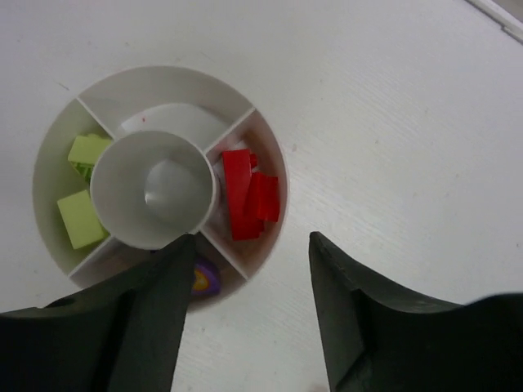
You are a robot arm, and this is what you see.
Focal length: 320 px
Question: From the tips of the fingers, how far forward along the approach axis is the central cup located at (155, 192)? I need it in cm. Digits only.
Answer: 8.4

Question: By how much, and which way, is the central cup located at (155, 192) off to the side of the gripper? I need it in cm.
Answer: left by 7.8

